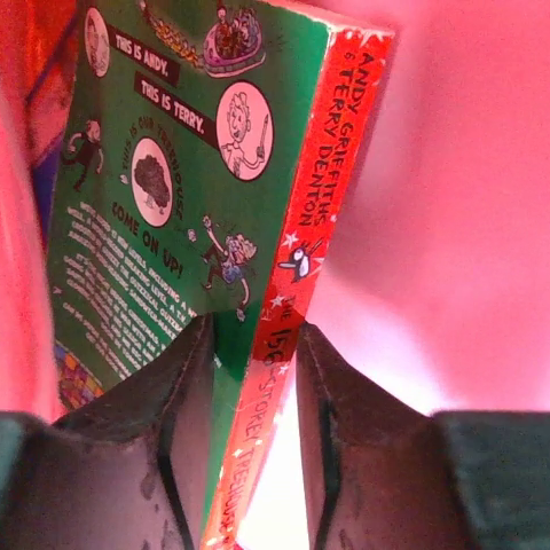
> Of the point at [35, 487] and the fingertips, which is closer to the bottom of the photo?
the point at [35, 487]
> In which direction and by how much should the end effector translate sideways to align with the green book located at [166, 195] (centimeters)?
2.5 centimeters left
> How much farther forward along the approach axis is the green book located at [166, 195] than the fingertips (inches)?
1.0 inches
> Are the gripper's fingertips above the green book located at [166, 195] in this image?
no
